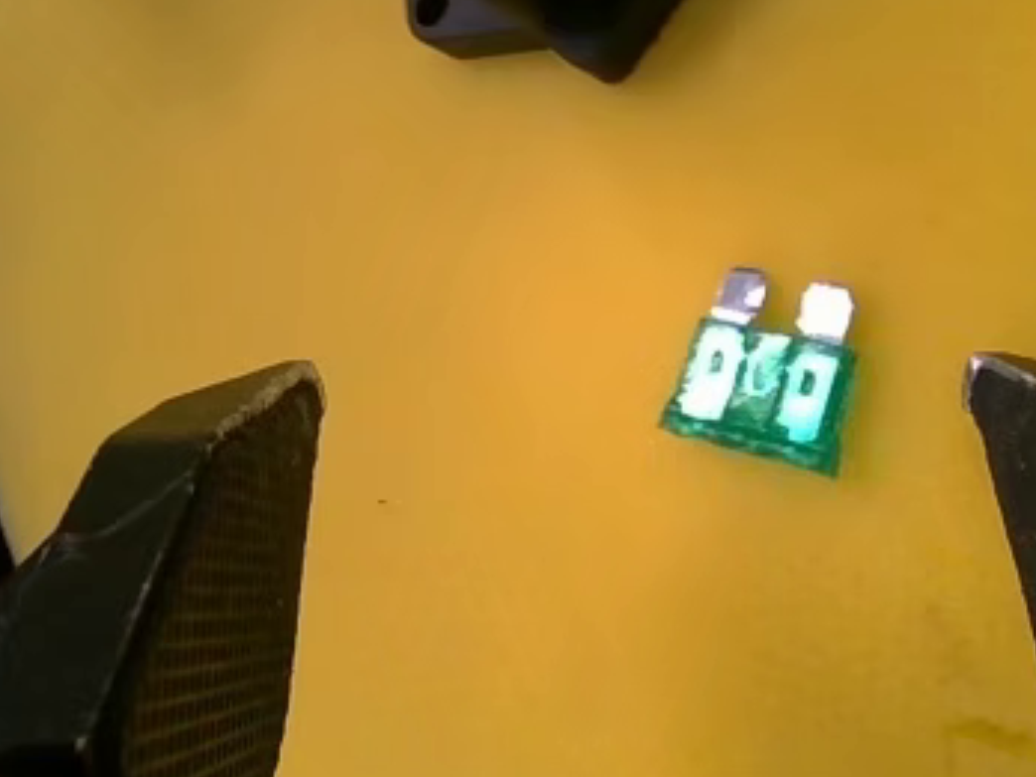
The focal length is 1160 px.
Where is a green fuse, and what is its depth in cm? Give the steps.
Pixel: (760, 391)
Edge pixels: (695, 342), (853, 386)
Size in the image = sqrt((853 - 695)^2 + (386 - 342)^2) = 164 px
Real size ≈ 1.7 cm
Depth = focal length * real size / size in the image = 1160 * 1.7 / 164 = 12.0 cm
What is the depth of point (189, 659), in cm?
6.7
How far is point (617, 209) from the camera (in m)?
0.136
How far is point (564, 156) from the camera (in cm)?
14.1
